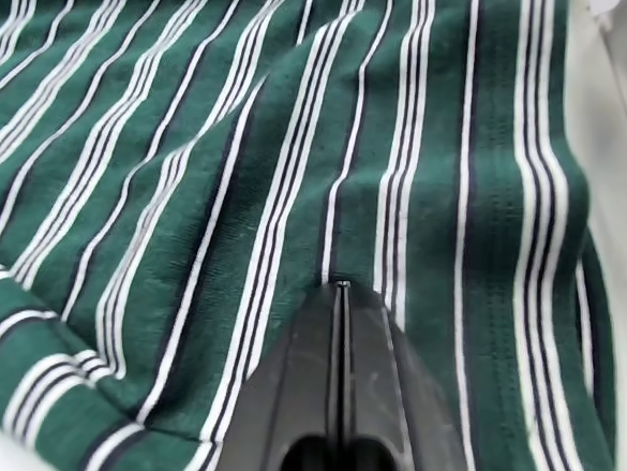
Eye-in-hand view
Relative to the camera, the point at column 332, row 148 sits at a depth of 10.4 cm.
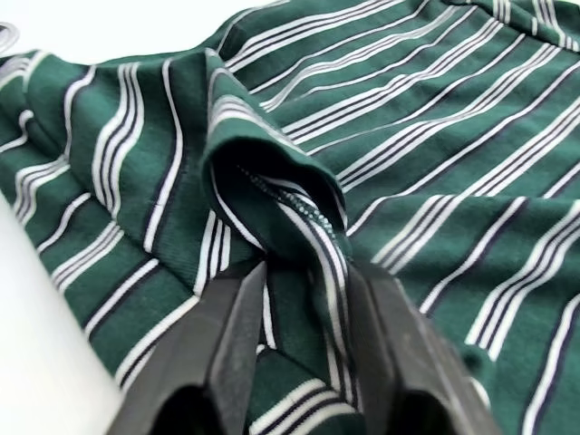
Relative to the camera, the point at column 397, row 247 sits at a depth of 10.1 cm.
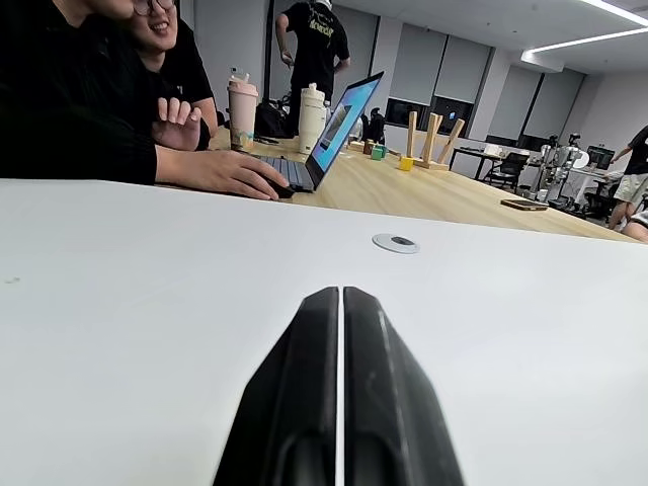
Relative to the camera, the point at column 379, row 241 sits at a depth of 36.5 cm.
